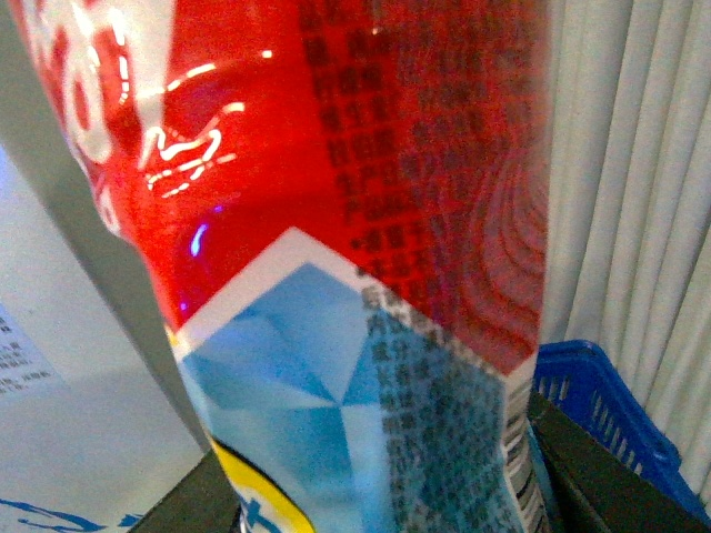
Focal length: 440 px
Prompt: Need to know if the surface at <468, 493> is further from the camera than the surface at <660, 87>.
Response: no

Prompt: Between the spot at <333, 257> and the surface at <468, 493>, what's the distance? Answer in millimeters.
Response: approx. 42 mm

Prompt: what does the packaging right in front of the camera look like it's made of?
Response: It looks like shiny, flexible printed plastic film.

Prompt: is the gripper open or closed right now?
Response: Can't tell, the package blocks the view

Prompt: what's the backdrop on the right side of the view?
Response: A pale, off-white surface with vertical folds, like a curtain.

